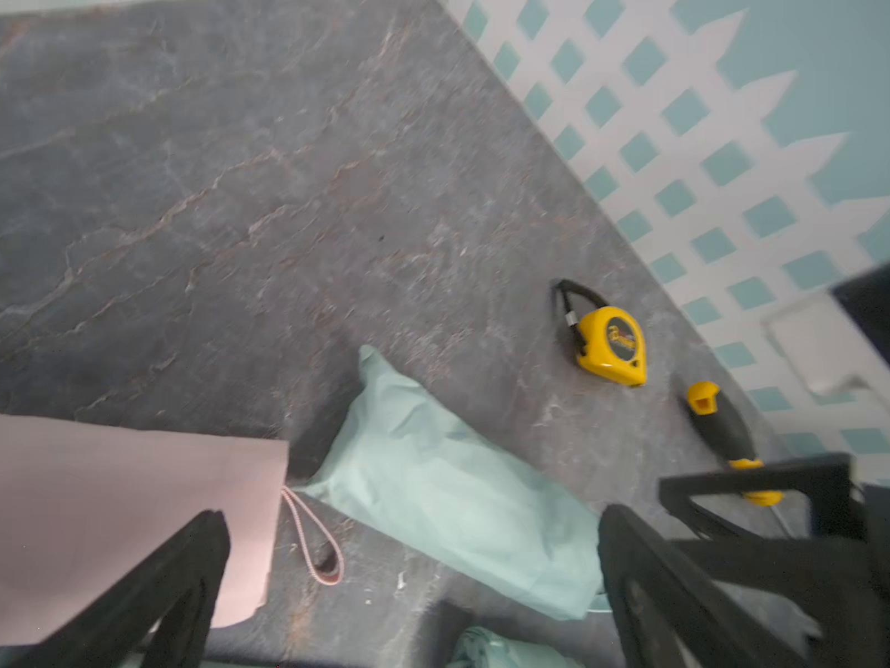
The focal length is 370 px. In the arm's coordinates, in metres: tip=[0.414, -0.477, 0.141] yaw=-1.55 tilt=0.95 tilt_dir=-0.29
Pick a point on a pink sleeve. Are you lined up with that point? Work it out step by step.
Pink sleeve: at (43, 520)
Going straight down, the gripper lands at: (318, 518)
Offset right in the picture ≈ -0.106 m
Offset up in the picture ≈ 0.003 m
Picture right, in the arm's axes = (cos(yaw), sin(yaw)) = (cos(-1.55), sin(-1.55)) = (0.021, -1.000)
Picture up, in the arm's axes = (-sin(yaw), cos(yaw)) = (1.000, 0.021)
Move = offset right * picture right + offset up * picture up = -0.106 * (0.021, -1.000) + 0.003 * (1.000, 0.021) = (0.001, 0.106) m
New position = tip + move = (0.414, -0.477) + (0.001, 0.106) = (0.415, -0.371) m
Length of the move = sqrt(0.001^2 + 0.106^2) = 0.106 m
Lined up (within 0.02 m)? 0.106 >= 0.02, so no
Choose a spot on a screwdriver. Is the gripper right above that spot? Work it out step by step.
Screwdriver: at (723, 430)
Going straight down, the gripper lands at: (318, 518)
Offset right in the picture ≈ 0.338 m
Offset up in the picture ≈ 0.059 m
Picture right, in the arm's axes = (cos(yaw), sin(yaw)) = (cos(-1.55), sin(-1.55)) = (0.021, -1.000)
Picture up, in the arm's axes = (-sin(yaw), cos(yaw)) = (1.000, 0.021)
Move = offset right * picture right + offset up * picture up = 0.338 * (0.021, -1.000) + 0.059 * (1.000, 0.021) = (0.066, -0.337) m
New position = tip + move = (0.414, -0.477) + (0.066, -0.337) = (0.480, -0.814) m
Length of the move = sqrt(0.066^2 + (-0.337)^2) = 0.343 m
Lined up (within 0.02 m)? 0.343 >= 0.02, so no
